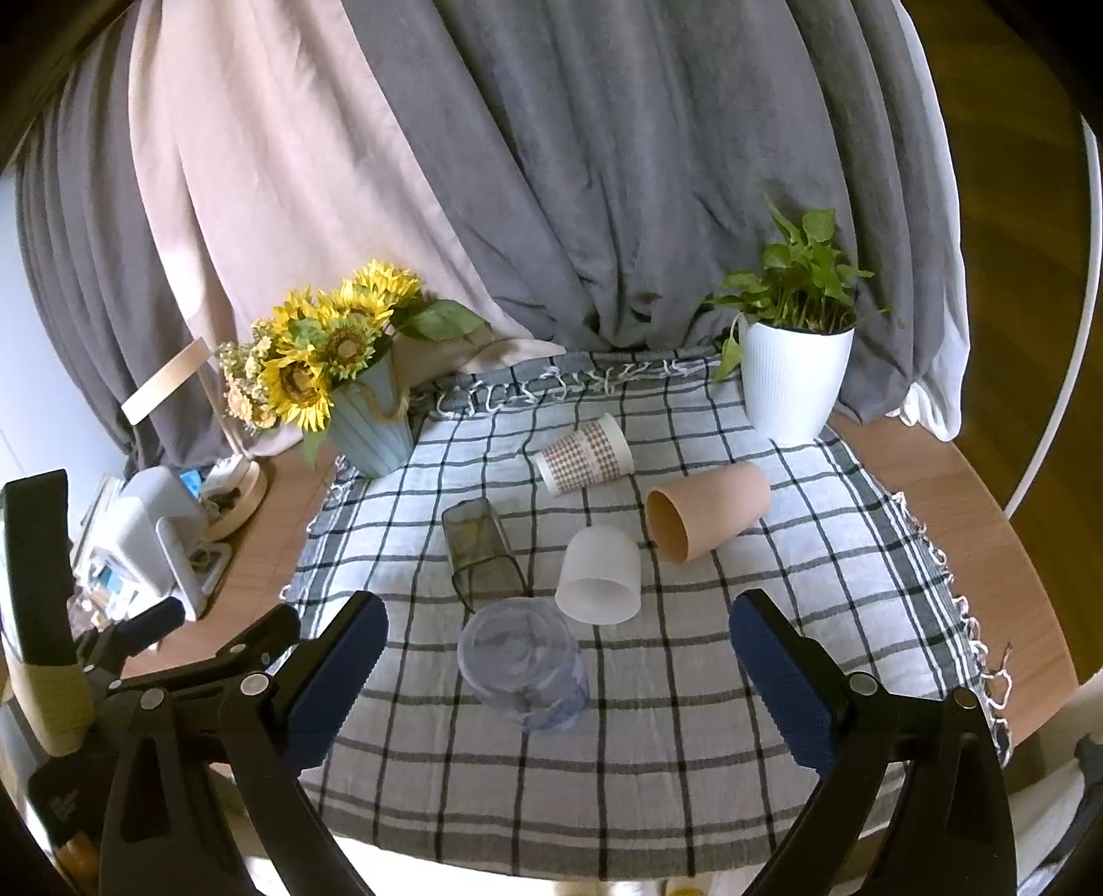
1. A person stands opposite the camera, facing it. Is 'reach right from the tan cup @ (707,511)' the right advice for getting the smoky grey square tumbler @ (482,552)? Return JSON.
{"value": "yes"}
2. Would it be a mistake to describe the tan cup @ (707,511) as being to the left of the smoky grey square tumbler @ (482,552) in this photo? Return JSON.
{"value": "yes"}
